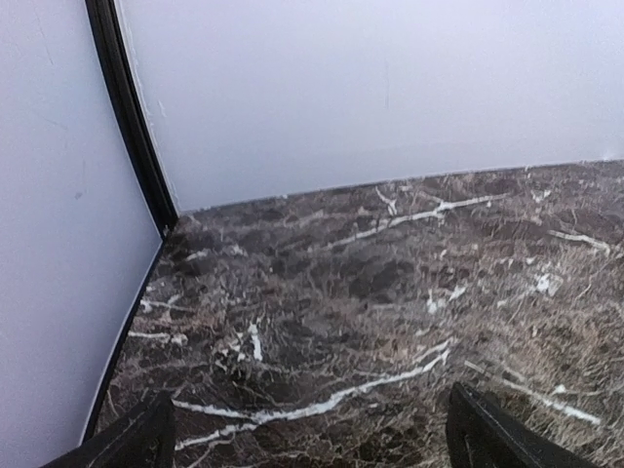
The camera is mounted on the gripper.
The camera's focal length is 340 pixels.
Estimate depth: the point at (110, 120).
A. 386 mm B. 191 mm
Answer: A
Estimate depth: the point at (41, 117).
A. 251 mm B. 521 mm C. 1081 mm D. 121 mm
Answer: A
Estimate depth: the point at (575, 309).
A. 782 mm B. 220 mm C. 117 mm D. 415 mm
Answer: B
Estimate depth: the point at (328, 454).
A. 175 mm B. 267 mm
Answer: A
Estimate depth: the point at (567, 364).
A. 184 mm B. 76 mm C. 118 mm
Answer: A
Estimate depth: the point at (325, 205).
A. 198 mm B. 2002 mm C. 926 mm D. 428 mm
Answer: D
